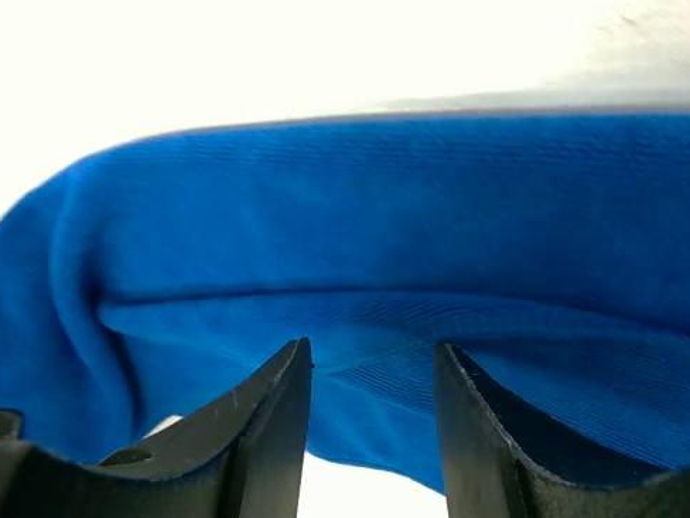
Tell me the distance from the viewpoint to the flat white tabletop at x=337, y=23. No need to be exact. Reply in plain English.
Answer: From where the picture was taken, the flat white tabletop at x=337, y=23 is about 13 cm away.
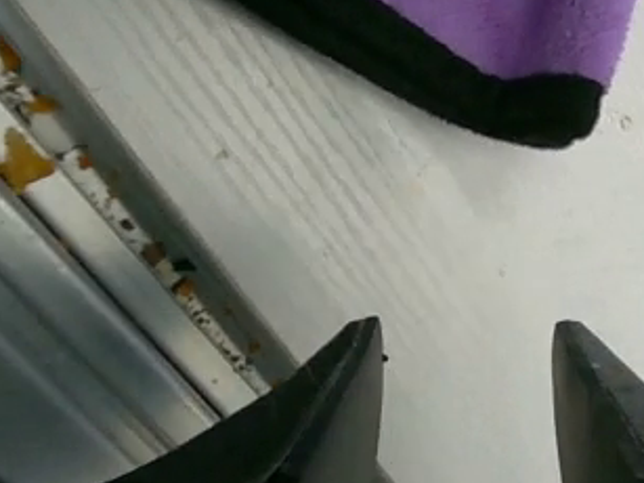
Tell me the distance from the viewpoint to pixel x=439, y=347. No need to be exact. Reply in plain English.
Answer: From where the picture was taken, pixel x=439, y=347 is about 22 cm away.
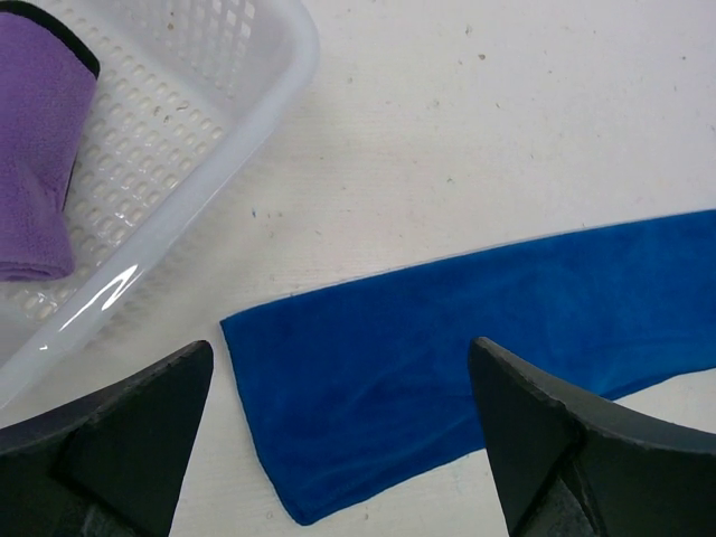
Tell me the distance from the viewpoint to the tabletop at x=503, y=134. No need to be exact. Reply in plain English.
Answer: From where the picture was taken, the tabletop at x=503, y=134 is about 38 cm away.
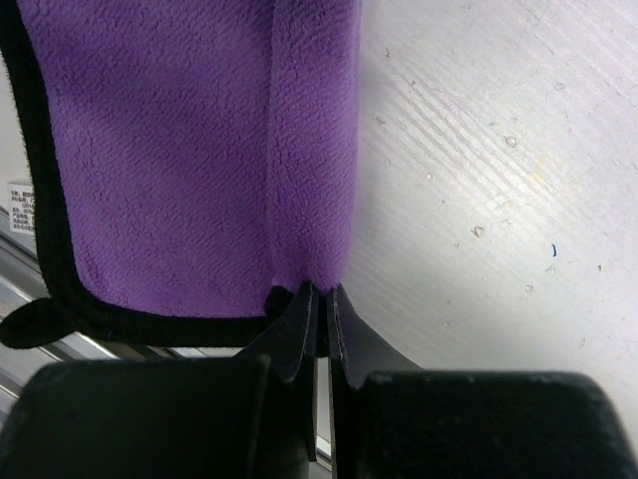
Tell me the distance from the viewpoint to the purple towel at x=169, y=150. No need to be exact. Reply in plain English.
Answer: From where the picture was taken, the purple towel at x=169, y=150 is about 15 cm away.
